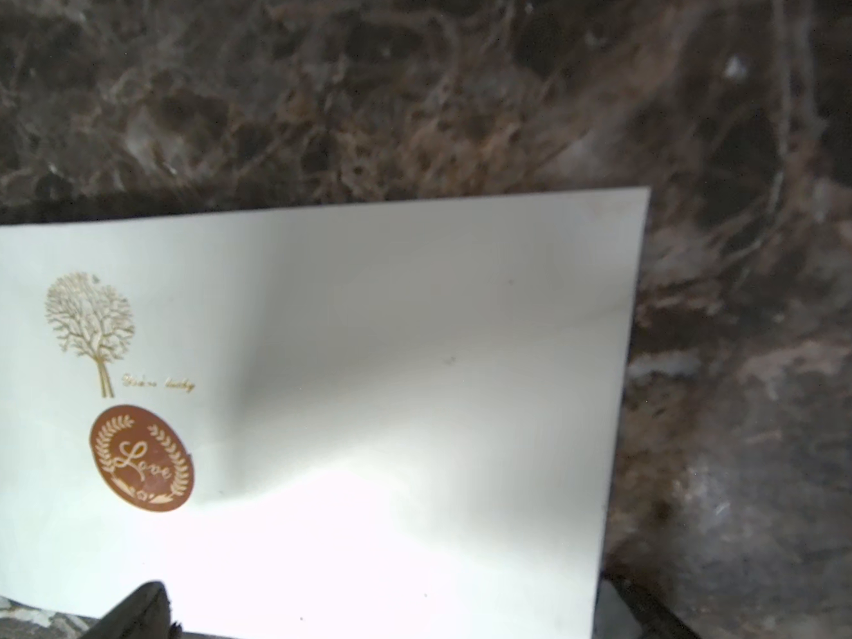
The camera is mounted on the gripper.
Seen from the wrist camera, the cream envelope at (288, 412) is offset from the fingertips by 2.3 centimetres to the left.
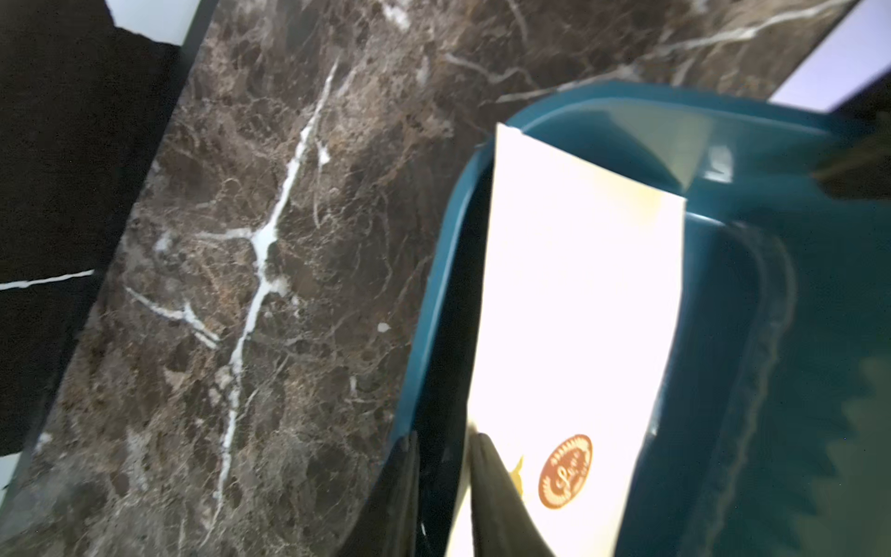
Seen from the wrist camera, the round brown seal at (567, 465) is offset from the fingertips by 5.1 centimetres to the right.
